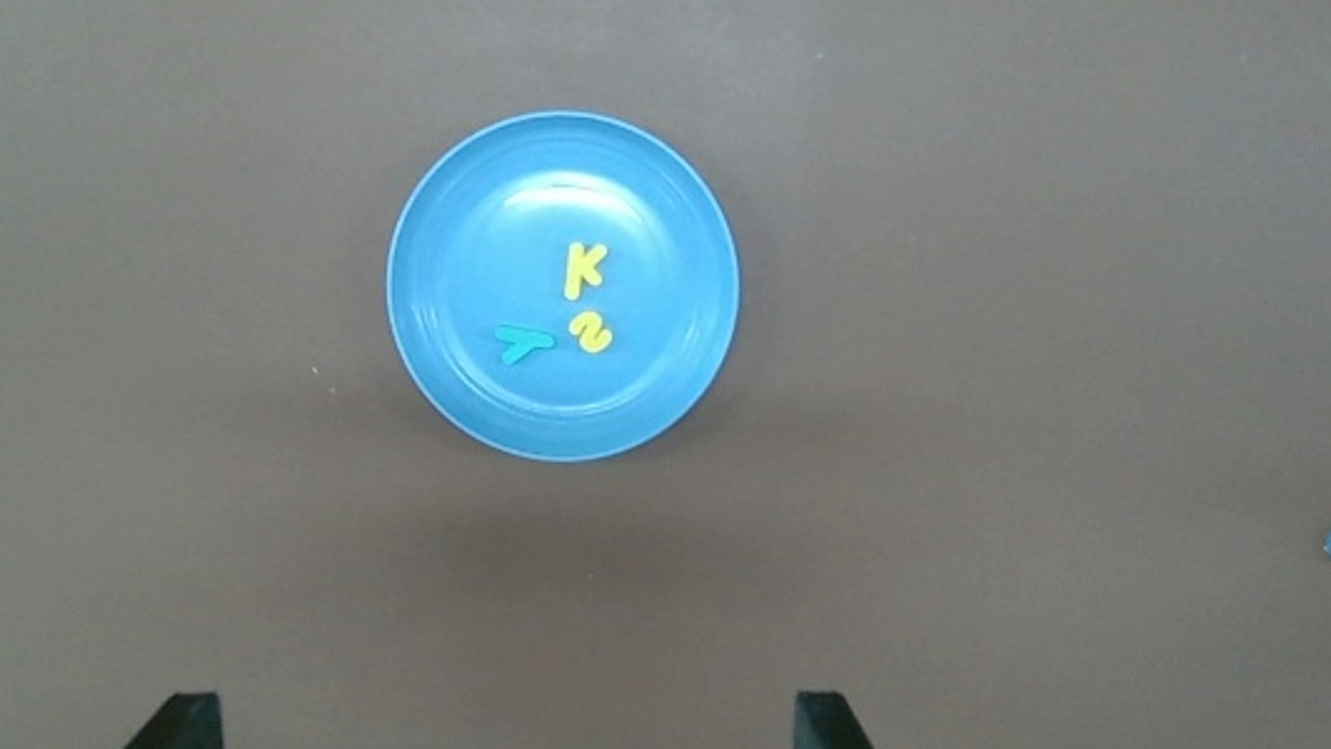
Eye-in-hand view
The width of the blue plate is 20 centimetres.
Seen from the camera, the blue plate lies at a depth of 56 centimetres.
